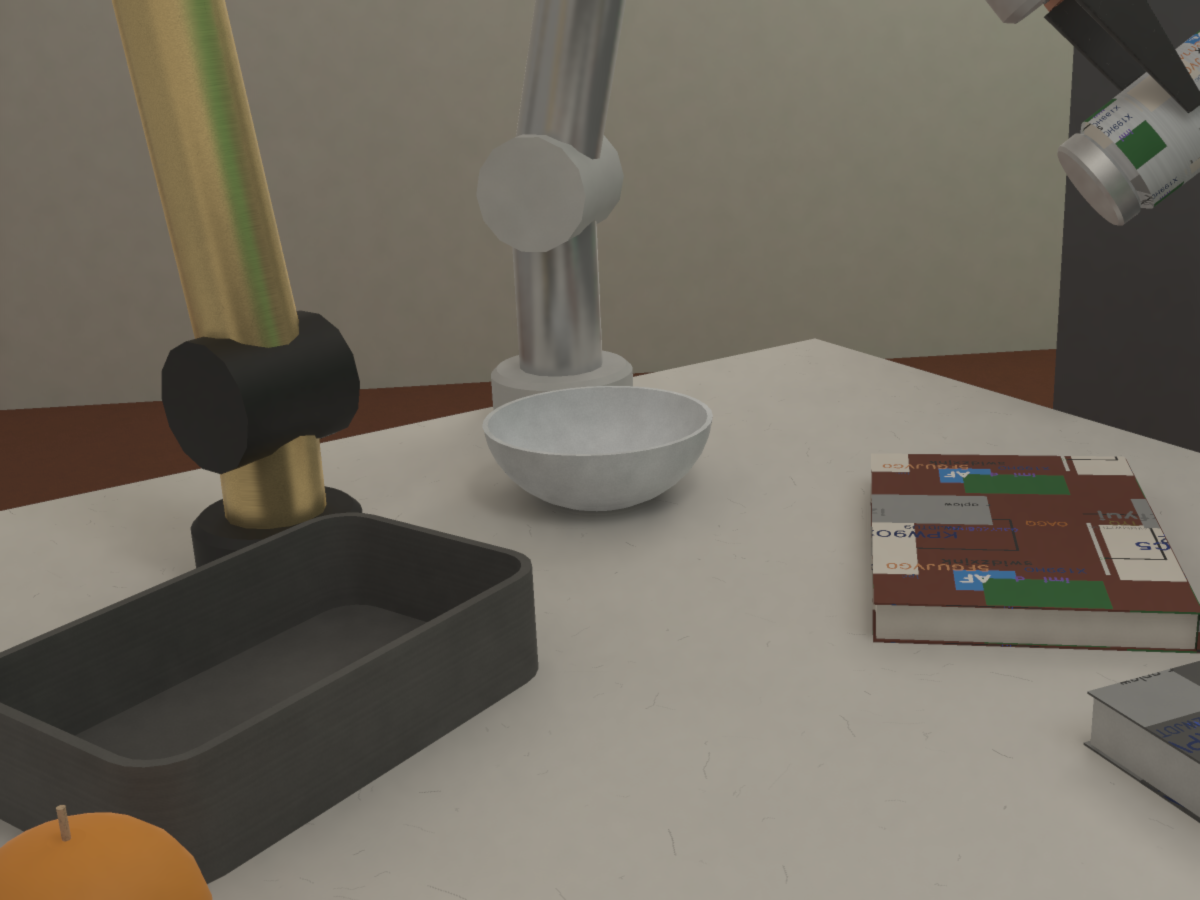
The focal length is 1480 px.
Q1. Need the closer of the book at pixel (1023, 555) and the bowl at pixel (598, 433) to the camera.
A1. The book

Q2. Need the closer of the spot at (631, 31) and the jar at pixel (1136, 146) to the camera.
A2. The jar at pixel (1136, 146)

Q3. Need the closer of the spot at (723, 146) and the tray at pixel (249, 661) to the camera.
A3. The tray at pixel (249, 661)

